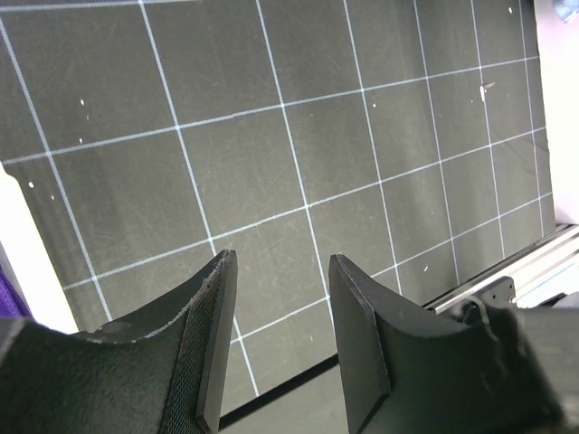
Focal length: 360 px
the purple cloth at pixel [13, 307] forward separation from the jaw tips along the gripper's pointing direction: 0.03 metres
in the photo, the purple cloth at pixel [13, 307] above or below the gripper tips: below
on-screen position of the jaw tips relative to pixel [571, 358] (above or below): above
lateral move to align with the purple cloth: left: 0.20 metres
